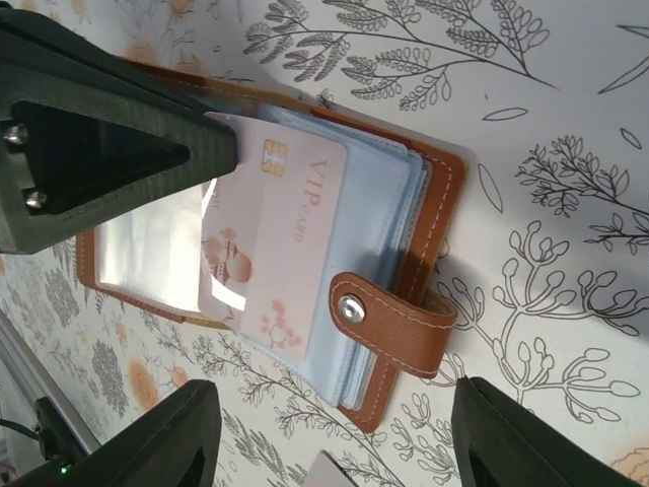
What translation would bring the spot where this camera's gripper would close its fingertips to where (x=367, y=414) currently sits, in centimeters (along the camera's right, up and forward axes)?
(1.2, -2.7, 6.1)

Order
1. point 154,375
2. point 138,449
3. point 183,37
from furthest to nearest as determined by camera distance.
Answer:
point 154,375 → point 183,37 → point 138,449

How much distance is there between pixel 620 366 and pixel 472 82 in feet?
0.260

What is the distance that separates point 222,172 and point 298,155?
28 millimetres

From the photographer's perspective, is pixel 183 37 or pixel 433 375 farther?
pixel 183 37

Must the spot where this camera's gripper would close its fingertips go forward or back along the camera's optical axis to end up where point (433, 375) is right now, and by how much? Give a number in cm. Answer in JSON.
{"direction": "forward", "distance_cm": 3.1}

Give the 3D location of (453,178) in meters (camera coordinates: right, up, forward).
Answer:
(0.035, 0.018, 0.118)

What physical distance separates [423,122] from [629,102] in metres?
0.049

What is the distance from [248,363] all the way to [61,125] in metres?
0.125

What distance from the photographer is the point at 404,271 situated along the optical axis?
0.130 meters

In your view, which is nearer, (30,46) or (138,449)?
(138,449)

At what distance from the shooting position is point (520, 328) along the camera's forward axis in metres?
0.117

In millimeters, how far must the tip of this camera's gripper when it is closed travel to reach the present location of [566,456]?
47

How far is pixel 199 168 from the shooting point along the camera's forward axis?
149mm

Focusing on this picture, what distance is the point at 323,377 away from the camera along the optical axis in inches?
6.33

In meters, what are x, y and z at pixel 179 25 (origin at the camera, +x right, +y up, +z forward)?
(-0.062, 0.093, 0.188)

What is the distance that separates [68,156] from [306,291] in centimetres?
9.3

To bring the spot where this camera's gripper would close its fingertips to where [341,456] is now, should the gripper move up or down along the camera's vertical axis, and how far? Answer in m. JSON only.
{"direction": "down", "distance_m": 0.052}

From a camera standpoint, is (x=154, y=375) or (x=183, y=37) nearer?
(x=183, y=37)

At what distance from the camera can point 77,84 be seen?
12.4 cm

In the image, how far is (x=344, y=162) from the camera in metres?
0.136

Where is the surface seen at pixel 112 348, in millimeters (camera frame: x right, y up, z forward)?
(-156, -77, 320)

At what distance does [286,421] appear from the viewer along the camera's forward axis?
197 millimetres

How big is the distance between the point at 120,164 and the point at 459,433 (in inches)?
5.53

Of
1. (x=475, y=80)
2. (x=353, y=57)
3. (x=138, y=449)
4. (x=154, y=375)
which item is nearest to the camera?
(x=138, y=449)

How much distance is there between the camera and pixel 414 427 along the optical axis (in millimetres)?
149

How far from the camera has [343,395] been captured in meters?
0.159
